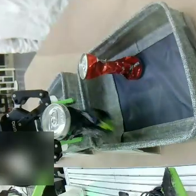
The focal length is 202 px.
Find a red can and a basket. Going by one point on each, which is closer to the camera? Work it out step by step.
Red can: pixel (111, 67), depth ≈ 38.7 cm
Basket: pixel (192, 56), depth ≈ 27.0 cm
Comparison: 27.0 < 38.7
Closer: basket
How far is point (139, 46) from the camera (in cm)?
41.0
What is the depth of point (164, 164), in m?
0.410
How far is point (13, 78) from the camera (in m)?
5.237
